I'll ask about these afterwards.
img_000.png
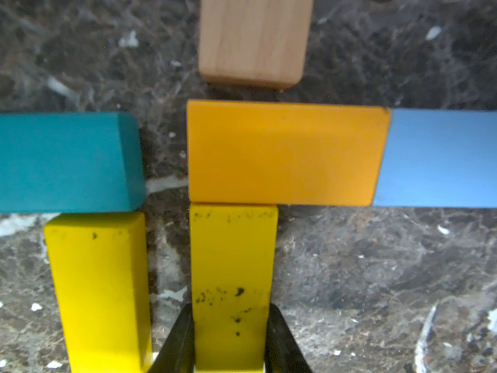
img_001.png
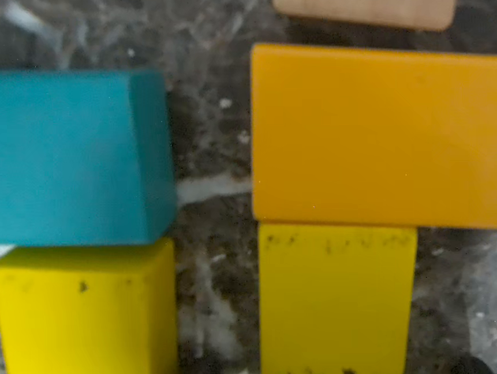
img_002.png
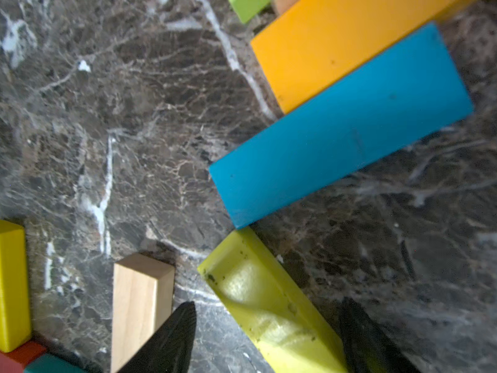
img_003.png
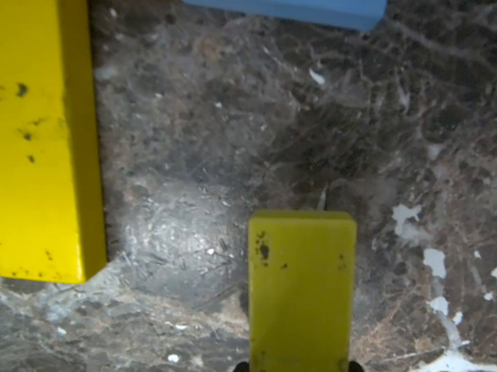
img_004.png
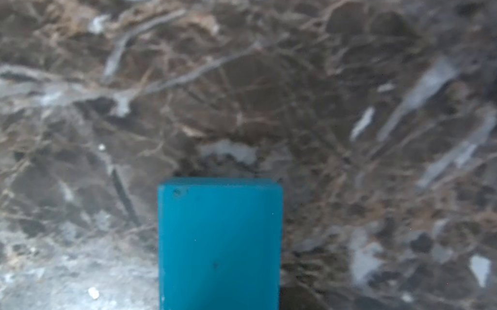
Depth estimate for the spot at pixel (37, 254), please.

0.09 m.

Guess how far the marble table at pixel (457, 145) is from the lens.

0.09 m.

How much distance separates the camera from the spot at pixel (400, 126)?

0.09 m.

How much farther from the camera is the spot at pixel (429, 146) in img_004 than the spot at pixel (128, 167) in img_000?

0.03 m.

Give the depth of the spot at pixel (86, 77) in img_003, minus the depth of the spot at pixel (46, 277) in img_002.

-0.07 m.

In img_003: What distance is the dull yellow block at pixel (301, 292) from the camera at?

0.07 m.

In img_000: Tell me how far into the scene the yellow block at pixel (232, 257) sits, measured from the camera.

0.07 m.

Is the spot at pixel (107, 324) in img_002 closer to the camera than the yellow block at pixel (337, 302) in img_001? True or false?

False.

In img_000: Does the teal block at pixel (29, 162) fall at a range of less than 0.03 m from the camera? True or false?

False.

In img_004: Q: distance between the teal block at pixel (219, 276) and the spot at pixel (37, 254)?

0.06 m.

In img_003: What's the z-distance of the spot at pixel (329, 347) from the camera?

0.07 m.

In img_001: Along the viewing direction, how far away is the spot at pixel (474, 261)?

0.08 m.

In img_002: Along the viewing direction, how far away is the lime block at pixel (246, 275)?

0.09 m.

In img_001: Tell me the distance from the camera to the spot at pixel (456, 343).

0.09 m.

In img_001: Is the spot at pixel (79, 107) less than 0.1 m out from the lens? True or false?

True.

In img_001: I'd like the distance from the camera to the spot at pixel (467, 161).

0.06 m.

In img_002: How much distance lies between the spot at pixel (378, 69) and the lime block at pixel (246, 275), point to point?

0.09 m.

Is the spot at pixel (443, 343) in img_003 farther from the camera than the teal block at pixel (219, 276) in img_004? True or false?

True.

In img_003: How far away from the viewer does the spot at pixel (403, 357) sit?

0.11 m.

